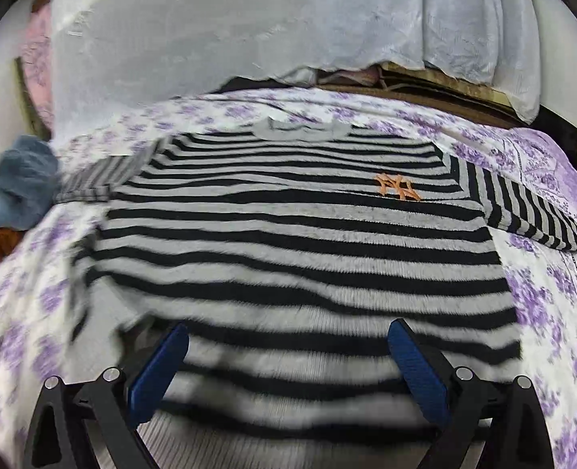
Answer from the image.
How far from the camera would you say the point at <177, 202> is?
243 mm

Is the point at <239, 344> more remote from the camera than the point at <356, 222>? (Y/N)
N

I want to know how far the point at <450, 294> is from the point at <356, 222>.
98 mm

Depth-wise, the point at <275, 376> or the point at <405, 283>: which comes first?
the point at <275, 376>

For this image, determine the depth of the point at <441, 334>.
126 mm

